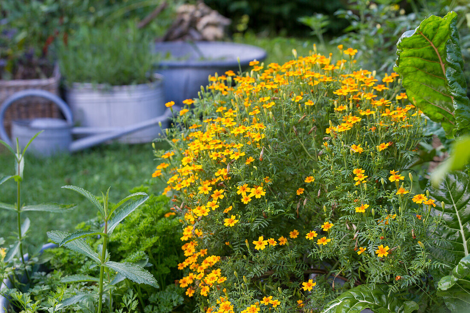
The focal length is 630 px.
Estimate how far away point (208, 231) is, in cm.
211.2
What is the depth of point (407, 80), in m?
2.183
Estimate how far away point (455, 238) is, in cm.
210.0
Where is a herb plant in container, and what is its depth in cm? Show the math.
Location: (112, 80)
Edge pixels: (81, 28), (148, 141)
Span in the image = √((148 − 81)² + (141 − 28)²) = 131 px
Real span ≈ 74.0 cm
Depth = focal length × real span / span in the image = 630 × 74.0 / 131 = 355.9 cm
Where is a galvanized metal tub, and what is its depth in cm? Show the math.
Location: (200, 65)
Edge pixels: (158, 72), (262, 49)
Span in the image = √((262 − 158)² + (72 − 49)²) = 107 px
Real span ≈ 63.4 cm
Depth = focal length × real span / span in the image = 630 × 63.4 / 107 = 373.3 cm
